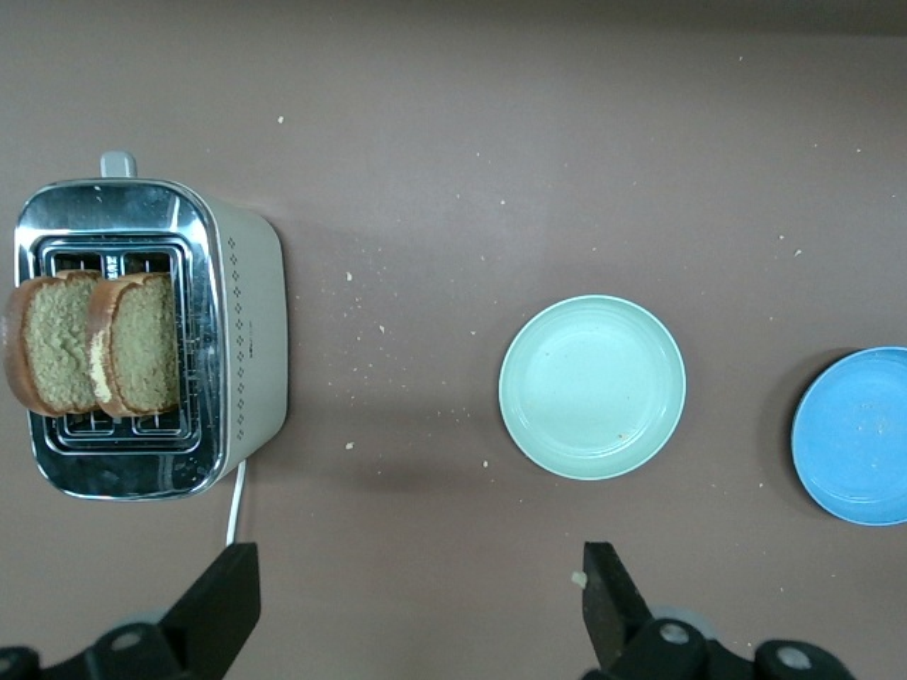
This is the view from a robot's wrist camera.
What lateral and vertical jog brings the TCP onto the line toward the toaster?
Left: 239 mm, up: 131 mm

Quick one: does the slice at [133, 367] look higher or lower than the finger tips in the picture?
Higher

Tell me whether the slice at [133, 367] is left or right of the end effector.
Left

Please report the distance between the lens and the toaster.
Approximately 399 mm

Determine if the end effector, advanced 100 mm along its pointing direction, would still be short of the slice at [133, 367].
Yes

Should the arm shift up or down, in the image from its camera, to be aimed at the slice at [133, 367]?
Up

